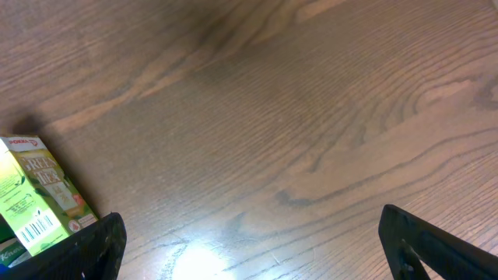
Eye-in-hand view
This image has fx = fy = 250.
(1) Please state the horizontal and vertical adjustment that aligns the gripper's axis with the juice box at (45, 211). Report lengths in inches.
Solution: left: 7.5 inches and down: 3.5 inches
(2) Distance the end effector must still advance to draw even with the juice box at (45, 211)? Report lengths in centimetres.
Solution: around 11.2 centimetres
